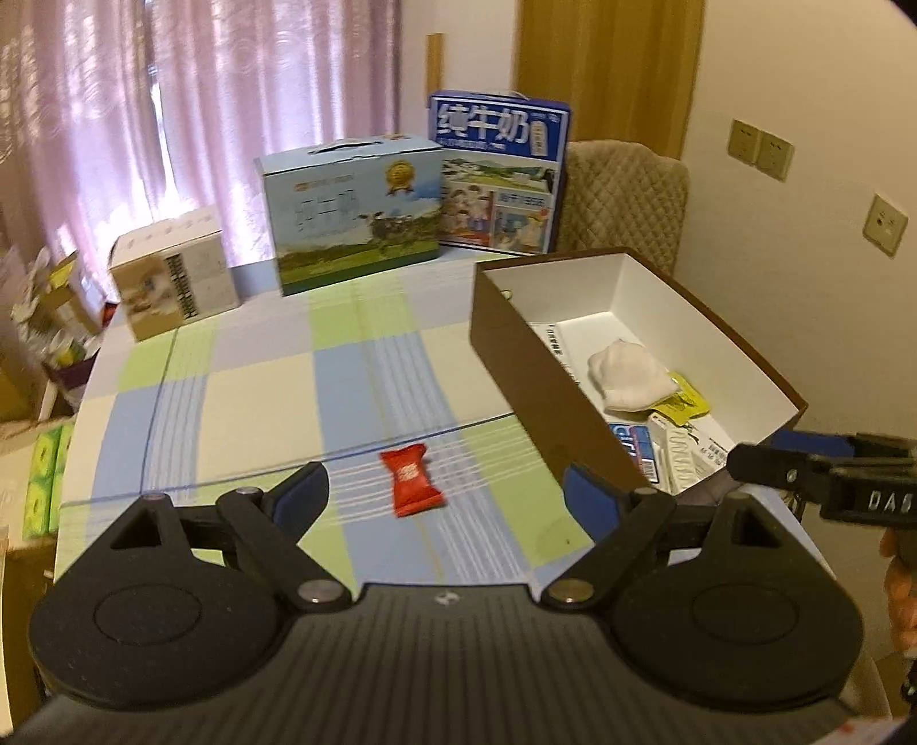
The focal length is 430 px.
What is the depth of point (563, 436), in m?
0.38
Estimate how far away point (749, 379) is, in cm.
39.7
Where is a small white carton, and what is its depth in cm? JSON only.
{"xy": [172, 275], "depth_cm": 50.4}
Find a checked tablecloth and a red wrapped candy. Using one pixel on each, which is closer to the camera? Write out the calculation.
Checked tablecloth: at (258, 401), depth ≈ 46.6 cm
Red wrapped candy: at (412, 481), depth ≈ 37.8 cm
Comparison: 37.8 < 46.6
Closer to the camera: red wrapped candy
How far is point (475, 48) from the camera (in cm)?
71.7
